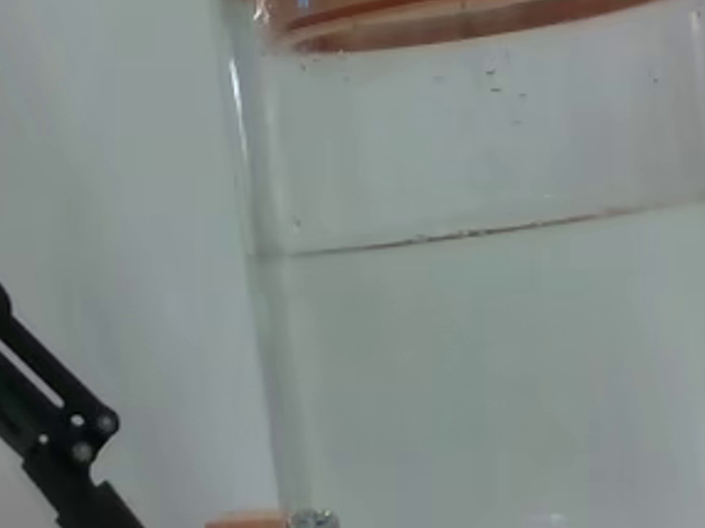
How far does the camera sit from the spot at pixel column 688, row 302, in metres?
0.39 metres

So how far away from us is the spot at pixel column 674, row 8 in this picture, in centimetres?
40 centimetres

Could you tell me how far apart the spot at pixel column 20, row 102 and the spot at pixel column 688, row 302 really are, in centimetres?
75 centimetres

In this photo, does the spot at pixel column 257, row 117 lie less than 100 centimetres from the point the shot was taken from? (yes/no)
Yes

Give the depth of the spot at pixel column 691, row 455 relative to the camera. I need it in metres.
0.39 metres

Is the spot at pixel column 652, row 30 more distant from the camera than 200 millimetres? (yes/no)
Yes

